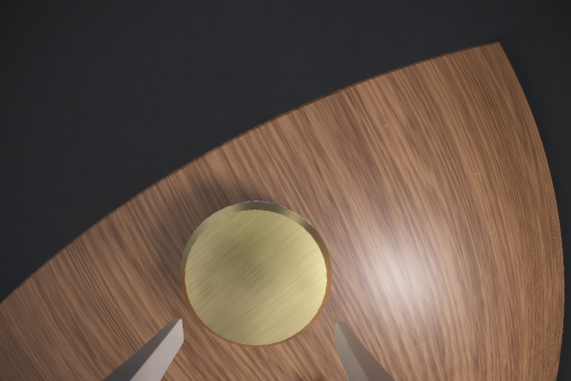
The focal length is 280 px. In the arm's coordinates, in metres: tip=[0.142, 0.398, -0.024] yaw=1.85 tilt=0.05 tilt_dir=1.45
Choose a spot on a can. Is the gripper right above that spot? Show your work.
Can: at (255, 273)
Going straight down, the gripper lands at: (257, 306)
Gap right in the image ~ -0.001 m
Gap up in the image ~ 0.019 m
Image right, in the arm's axes = (cos(yaw), sin(yaw)) = (cos(1.85), sin(1.85)) = (-0.276, 0.961)
Image up, in the arm's axes = (-sin(yaw), cos(yaw)) = (-0.961, -0.276)
Move = gap right * image right + gap up * image up = -0.001 * (-0.276, 0.961) + 0.019 * (-0.961, -0.276) = (-0.018, -0.006) m
Target = tip + move = (0.142, 0.398) + (-0.018, -0.006) = (0.124, 0.392) m
Length of the move = sqrt((-0.018)**2 + (-0.006)**2) = 0.019 m
Lined up (within 0.02 m)? 0.019 < 0.02, so yes
